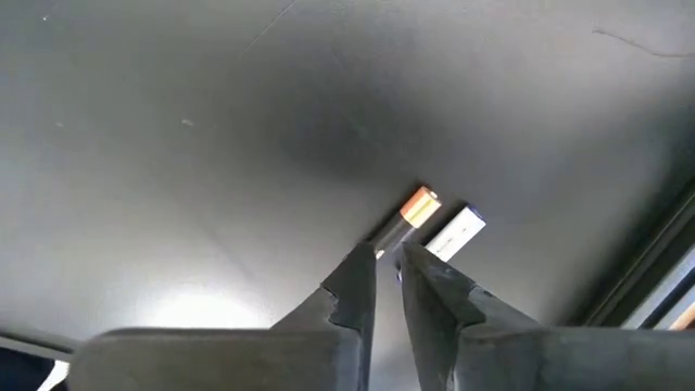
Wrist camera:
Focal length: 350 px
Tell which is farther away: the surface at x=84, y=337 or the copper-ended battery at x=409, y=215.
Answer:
the surface at x=84, y=337
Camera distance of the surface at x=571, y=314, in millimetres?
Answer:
161 mm
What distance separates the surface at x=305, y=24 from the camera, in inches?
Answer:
5 in
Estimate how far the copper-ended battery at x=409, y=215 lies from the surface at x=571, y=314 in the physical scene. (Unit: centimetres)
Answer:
9 cm
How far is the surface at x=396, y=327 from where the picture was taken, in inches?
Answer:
7 in
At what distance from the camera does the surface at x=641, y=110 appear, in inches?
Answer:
5 in
